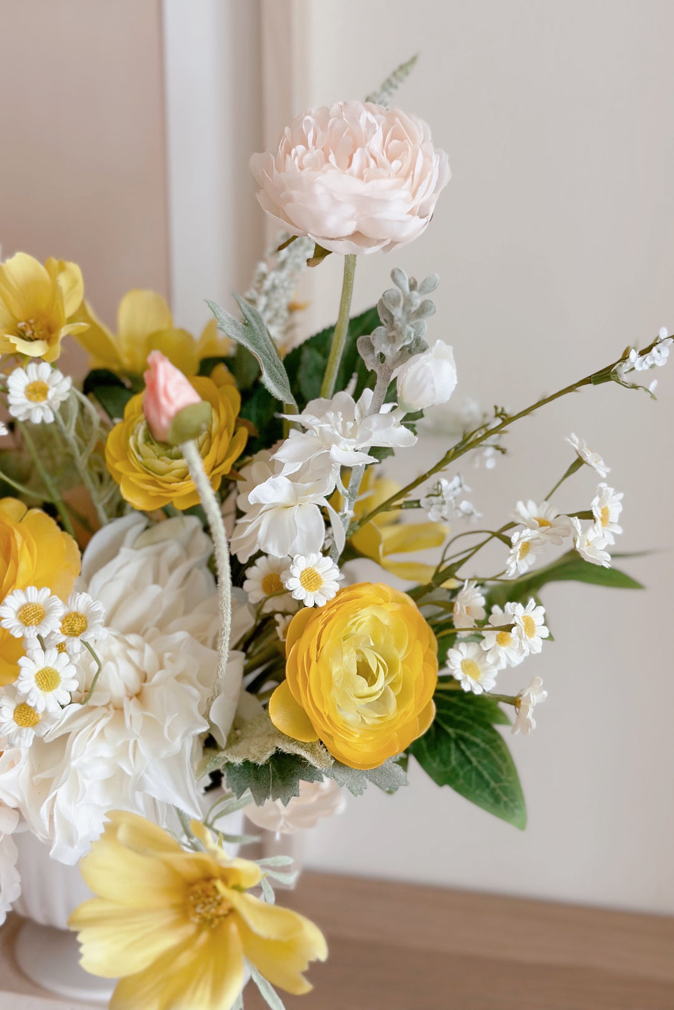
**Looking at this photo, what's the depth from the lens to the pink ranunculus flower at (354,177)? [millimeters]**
Roughly 374 mm

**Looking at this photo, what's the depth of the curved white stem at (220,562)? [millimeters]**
Roughly 363 mm

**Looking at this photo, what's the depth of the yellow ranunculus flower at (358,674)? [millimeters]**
Roughly 423 mm

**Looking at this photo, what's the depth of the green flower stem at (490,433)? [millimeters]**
Roughly 420 mm

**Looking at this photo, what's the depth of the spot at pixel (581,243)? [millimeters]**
Roughly 590 mm

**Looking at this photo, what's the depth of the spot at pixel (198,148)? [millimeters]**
Roughly 604 mm

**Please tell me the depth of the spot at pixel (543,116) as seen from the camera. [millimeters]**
Roughly 576 mm

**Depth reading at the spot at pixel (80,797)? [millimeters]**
Roughly 422 mm

